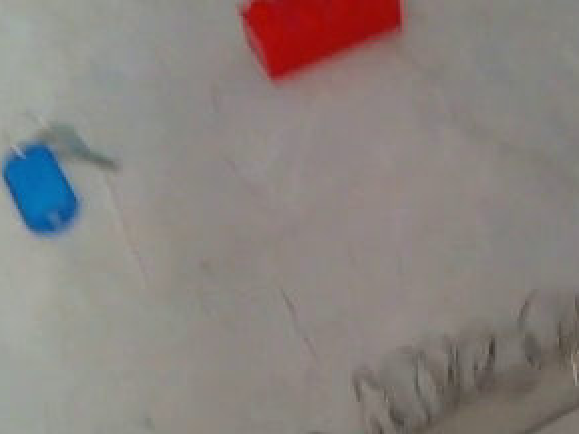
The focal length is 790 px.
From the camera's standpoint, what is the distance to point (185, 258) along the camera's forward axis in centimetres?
29.9

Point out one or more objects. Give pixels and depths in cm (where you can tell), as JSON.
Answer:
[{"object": "blue key", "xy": [41, 187], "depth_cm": 32.1}, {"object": "keyring", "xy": [465, 364]}]

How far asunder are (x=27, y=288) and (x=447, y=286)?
15.6 cm

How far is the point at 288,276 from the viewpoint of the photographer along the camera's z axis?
287 mm

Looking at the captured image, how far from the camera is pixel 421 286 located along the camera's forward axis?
276 mm

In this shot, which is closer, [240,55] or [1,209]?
[1,209]

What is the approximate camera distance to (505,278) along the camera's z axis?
27.3 centimetres

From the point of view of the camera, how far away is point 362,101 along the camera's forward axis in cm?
33.3

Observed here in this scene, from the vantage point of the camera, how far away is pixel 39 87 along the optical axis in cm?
36.7

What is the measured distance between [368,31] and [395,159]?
6.8 cm

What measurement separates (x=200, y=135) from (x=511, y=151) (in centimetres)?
12.7

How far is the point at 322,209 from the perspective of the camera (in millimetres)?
303

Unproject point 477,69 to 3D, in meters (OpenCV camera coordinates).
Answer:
(0.079, -0.062, 0.334)

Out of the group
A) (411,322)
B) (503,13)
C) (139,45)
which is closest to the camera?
(411,322)

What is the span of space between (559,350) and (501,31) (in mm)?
154

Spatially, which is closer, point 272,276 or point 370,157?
point 272,276

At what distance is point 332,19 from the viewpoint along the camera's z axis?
338 mm

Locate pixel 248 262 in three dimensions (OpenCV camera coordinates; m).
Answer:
(-0.015, 0.017, 0.294)
